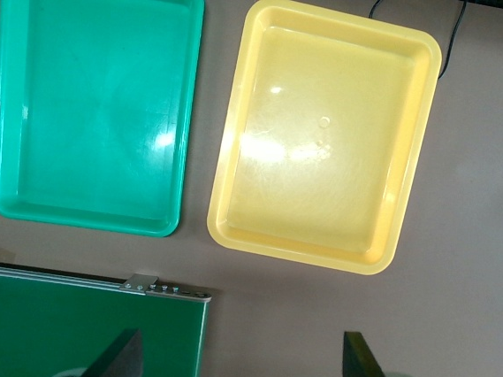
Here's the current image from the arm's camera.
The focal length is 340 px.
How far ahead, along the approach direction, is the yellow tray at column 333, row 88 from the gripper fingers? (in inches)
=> Roughly 13.3 inches.
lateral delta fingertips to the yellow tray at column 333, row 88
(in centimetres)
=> Roughly 10.5 centimetres to the right for the yellow tray at column 333, row 88.
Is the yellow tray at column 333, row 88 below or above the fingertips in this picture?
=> In the picture, the yellow tray at column 333, row 88 is above the fingertips.
